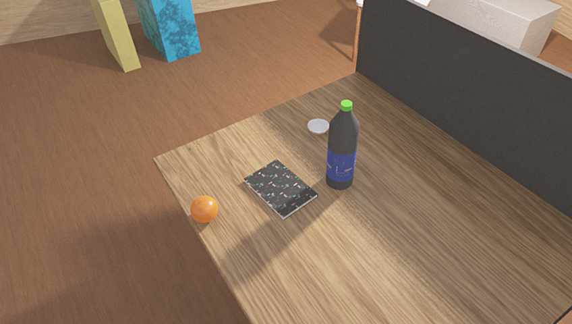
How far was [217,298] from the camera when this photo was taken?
1720 mm

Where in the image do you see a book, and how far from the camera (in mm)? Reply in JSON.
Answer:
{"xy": [280, 189], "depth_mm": 1268}

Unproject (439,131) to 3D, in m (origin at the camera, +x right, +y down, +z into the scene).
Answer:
(0.559, -0.112, 1.460)

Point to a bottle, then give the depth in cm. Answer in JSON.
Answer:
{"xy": [342, 148], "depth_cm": 114.6}

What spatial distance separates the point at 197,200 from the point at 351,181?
18.90 inches

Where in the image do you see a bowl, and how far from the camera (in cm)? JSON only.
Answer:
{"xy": [318, 126], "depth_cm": 149.2}

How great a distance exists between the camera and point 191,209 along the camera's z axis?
117.0 cm

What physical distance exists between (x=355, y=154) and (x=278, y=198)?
269 mm

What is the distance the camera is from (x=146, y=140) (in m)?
2.449

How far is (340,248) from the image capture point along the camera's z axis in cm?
112.9

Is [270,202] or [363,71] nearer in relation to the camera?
[270,202]

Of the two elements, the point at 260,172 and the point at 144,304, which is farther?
the point at 144,304

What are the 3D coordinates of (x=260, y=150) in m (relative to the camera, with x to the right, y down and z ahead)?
(-0.090, -0.042, 1.418)

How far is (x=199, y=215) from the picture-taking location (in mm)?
1156

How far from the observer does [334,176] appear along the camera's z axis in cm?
123.9

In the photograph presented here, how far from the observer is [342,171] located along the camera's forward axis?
3.983ft

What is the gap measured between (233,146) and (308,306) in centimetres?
64.4

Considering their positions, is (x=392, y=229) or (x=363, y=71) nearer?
(x=392, y=229)

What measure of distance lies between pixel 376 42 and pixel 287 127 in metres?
0.492

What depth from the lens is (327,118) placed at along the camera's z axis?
1530mm
